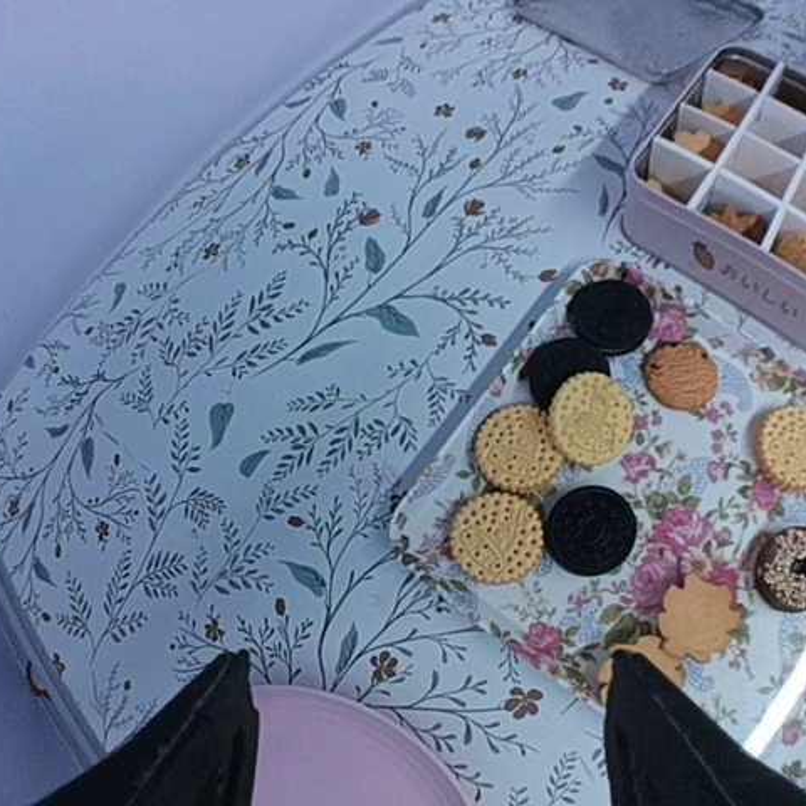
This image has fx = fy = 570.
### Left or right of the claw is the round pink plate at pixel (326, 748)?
left

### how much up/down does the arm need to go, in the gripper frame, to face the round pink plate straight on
19.5 cm down

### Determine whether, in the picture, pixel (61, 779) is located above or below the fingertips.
below

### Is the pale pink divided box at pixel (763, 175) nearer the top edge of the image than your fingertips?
yes

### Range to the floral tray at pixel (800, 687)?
22.8 cm

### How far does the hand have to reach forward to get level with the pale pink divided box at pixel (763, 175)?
27.2 cm

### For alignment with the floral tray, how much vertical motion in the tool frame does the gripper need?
14.8 cm down

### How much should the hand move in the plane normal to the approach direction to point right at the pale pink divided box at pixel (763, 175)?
21.2 cm to the right, then 8.3 cm up

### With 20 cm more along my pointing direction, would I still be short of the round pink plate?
no

